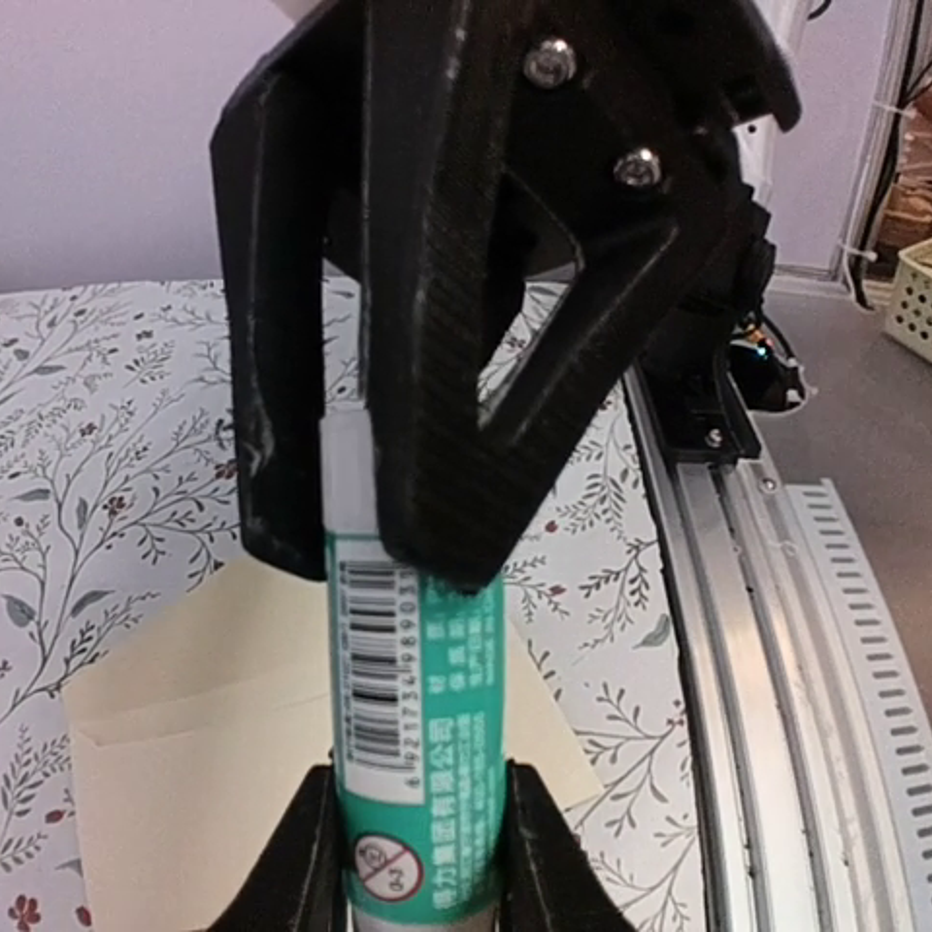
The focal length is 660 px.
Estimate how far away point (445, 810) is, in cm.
7.1
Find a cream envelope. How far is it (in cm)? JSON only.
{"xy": [199, 723], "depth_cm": 27.3}
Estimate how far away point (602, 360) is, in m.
0.081
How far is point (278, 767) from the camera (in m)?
0.257
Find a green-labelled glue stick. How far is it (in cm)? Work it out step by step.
Pixel: (418, 661)
Edges: (333, 672), (503, 665)
Apparent size = √((503 − 333)² + (672 − 665)²) = 170 px
Actual size ≈ 2.0 cm
Distance = focal length × actual size ÷ apparent size = 660 × 2.0 ÷ 170 = 7.8 cm
